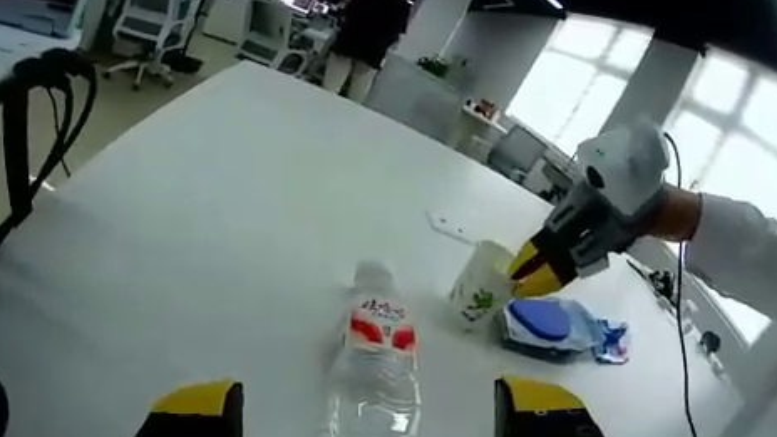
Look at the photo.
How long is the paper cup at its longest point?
It's 98 mm long.
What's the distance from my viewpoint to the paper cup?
The camera is 332 mm from the paper cup.
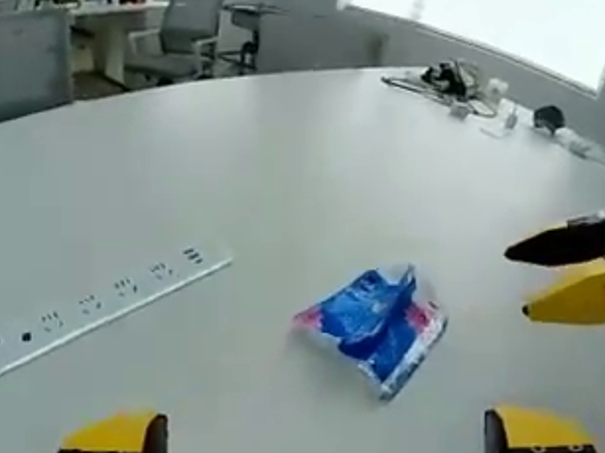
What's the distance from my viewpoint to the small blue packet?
The camera is 370 mm from the small blue packet.
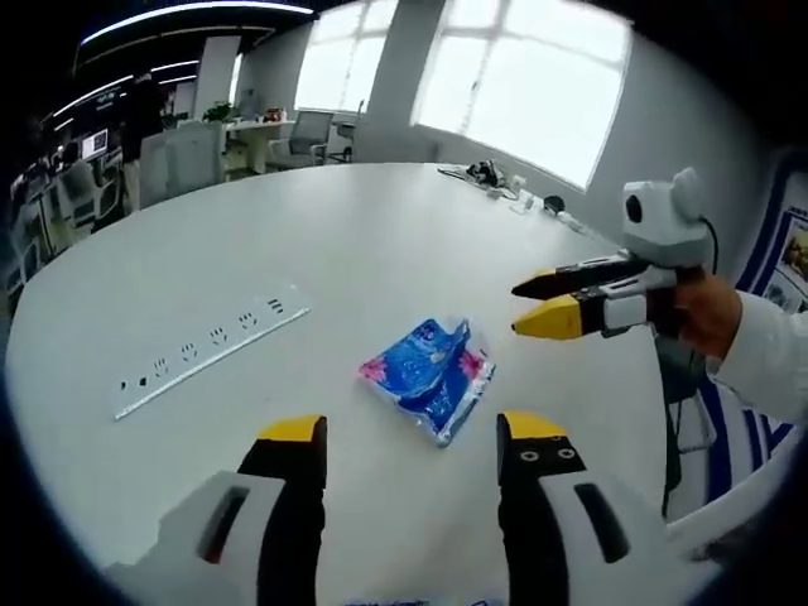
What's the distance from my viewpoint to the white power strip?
The camera is 291 mm from the white power strip.
